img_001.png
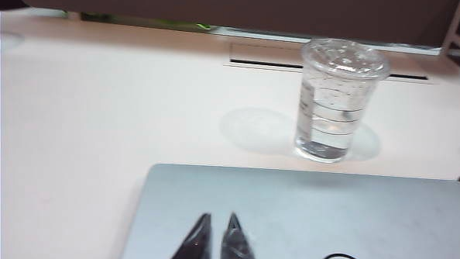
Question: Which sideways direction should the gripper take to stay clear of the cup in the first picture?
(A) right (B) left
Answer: (B) left

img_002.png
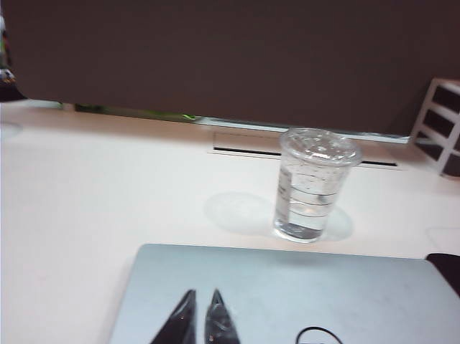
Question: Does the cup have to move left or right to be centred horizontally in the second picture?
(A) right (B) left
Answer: (B) left

